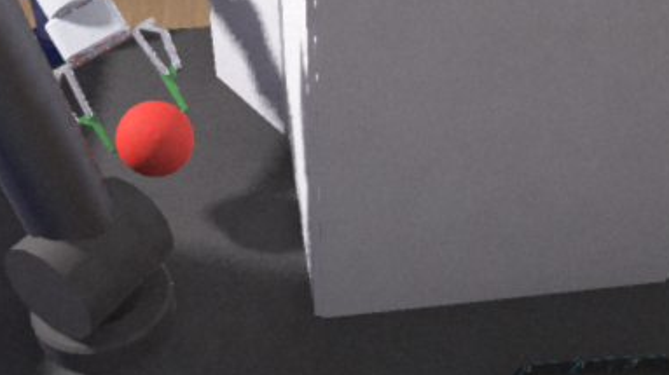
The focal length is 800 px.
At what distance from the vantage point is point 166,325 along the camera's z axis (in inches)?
32.16

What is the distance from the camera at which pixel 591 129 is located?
0.723 meters

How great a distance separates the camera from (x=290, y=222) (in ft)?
3.114

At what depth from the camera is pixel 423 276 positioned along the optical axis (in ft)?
2.691

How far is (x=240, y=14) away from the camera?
103.9 cm

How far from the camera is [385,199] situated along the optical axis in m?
0.745

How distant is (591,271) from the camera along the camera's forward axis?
849 mm

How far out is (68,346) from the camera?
2.533 feet
